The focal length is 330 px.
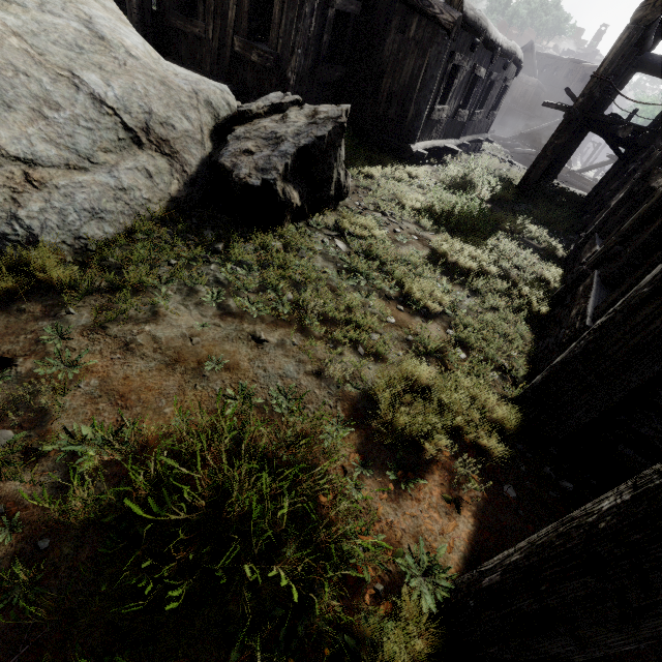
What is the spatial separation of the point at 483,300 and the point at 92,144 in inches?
203

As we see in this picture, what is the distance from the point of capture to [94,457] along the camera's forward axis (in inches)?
79.6

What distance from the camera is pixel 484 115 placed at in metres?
13.3

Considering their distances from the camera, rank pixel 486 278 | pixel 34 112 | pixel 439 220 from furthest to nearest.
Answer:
pixel 439 220, pixel 486 278, pixel 34 112

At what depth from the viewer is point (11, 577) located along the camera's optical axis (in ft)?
5.14

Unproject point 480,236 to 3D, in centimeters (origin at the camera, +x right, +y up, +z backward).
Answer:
(310, 196, -686)

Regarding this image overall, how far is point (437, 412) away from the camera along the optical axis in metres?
2.82

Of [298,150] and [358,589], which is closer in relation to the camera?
[358,589]

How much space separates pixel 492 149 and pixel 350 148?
74.6ft

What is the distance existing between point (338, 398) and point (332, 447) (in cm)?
46

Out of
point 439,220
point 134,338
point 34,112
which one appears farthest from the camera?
point 439,220

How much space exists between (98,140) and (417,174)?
281 inches

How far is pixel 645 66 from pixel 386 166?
12395 millimetres

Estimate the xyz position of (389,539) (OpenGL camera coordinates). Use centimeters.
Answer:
(38, -135, -214)

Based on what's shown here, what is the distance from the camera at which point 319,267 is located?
13.6 ft

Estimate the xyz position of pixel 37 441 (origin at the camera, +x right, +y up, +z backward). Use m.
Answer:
(-1.78, -0.67, -2.00)

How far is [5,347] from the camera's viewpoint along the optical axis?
2.38 meters

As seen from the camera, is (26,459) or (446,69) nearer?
(26,459)

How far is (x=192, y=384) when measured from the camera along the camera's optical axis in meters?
2.57

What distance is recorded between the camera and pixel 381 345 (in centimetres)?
337

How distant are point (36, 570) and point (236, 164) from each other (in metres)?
4.16

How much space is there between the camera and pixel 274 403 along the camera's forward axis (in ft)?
8.66
